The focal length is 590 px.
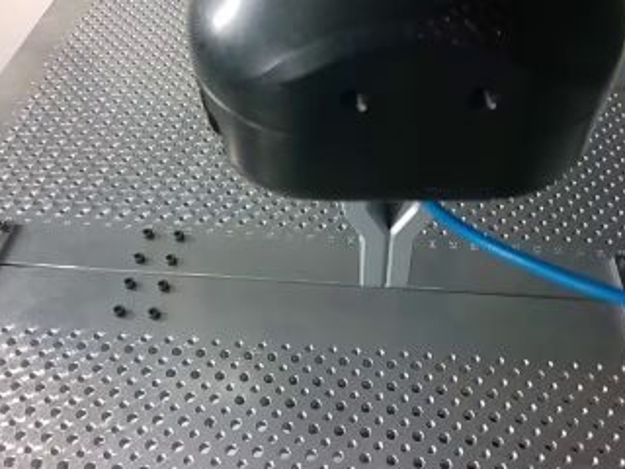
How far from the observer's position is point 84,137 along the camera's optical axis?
68.4 centimetres

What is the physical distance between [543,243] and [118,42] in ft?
1.975

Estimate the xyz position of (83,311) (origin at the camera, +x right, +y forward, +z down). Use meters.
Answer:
(-0.201, 0.529, 0.068)

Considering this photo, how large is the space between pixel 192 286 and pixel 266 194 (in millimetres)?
135

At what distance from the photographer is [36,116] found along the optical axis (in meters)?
0.710

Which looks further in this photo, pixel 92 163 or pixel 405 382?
pixel 92 163

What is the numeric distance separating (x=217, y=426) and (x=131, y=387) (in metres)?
0.079

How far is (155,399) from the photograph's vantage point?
471 mm

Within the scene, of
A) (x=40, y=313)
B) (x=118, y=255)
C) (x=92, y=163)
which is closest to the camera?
(x=40, y=313)

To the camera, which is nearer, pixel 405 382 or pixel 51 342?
pixel 405 382

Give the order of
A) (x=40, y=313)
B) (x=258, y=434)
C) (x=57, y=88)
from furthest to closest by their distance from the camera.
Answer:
(x=57, y=88) > (x=40, y=313) > (x=258, y=434)

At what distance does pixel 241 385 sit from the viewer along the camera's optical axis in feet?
1.566

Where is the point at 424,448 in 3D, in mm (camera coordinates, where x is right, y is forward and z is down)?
(84, 439, 161)

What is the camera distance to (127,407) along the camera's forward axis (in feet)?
1.535

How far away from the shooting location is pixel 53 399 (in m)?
0.475

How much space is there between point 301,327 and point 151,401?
5.30 inches

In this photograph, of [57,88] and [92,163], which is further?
[57,88]

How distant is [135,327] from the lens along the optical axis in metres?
0.517

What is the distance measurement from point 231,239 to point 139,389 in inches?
6.63

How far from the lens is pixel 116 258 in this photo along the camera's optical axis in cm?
56.8

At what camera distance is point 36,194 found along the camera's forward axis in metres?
0.625

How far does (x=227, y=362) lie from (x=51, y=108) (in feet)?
1.363

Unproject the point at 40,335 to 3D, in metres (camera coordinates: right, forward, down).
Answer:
(-0.231, 0.514, 0.086)
